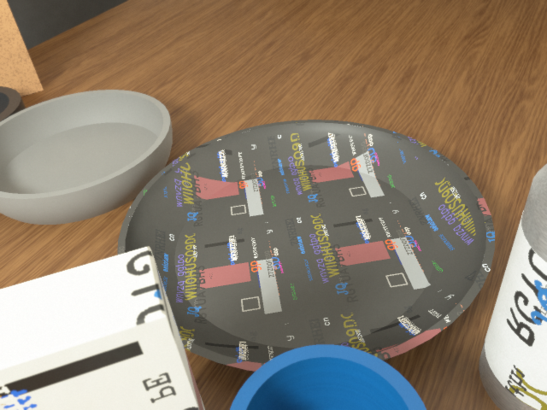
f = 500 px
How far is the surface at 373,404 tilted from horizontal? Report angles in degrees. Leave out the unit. 85
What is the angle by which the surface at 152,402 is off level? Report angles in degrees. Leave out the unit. 90
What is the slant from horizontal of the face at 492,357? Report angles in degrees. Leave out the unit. 90
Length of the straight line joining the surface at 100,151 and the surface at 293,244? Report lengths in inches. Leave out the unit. 7.4
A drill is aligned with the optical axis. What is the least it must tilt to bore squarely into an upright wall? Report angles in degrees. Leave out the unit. 39
